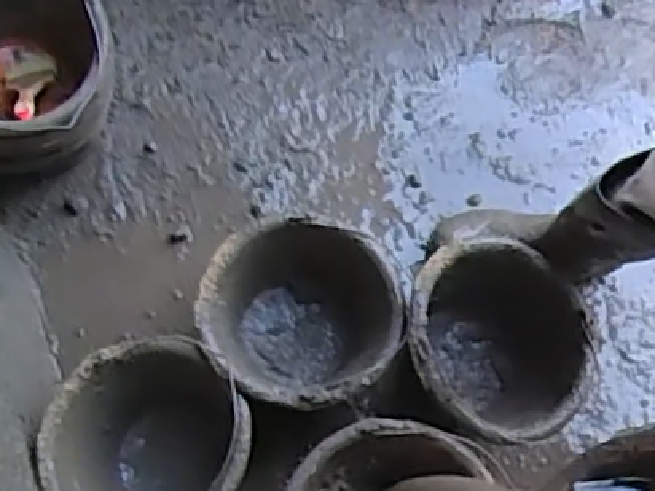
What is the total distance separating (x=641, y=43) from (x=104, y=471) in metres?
1.085

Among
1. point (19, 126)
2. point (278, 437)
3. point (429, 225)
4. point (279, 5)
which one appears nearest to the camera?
point (19, 126)

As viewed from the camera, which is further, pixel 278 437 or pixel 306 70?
pixel 306 70

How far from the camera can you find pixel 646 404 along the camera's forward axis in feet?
4.084

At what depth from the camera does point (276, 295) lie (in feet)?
4.168

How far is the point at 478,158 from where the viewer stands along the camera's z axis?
4.535ft

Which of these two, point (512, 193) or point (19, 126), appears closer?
point (19, 126)

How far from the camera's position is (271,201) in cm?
136.2

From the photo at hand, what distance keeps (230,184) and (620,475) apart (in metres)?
0.788

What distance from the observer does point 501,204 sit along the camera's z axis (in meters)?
1.351

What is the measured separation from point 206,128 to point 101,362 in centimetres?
45.0

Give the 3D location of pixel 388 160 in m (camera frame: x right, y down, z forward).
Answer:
(0.094, -0.133, 1.384)

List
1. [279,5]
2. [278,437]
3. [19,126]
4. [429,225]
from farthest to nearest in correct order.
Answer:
[279,5] > [429,225] > [278,437] > [19,126]

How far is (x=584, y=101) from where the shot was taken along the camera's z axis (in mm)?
1423

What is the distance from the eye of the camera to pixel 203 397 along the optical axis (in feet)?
4.162

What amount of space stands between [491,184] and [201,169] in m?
0.449

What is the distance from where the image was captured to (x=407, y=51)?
146.1 cm

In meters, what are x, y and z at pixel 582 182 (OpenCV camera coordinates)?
(0.391, -0.097, 1.367)

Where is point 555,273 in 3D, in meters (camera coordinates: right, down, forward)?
(0.298, 0.036, 1.164)

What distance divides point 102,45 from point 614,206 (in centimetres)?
70.3

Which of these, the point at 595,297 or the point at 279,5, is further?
the point at 279,5

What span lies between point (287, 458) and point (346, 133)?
0.516 metres

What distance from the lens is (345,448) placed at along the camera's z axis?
108.6 cm
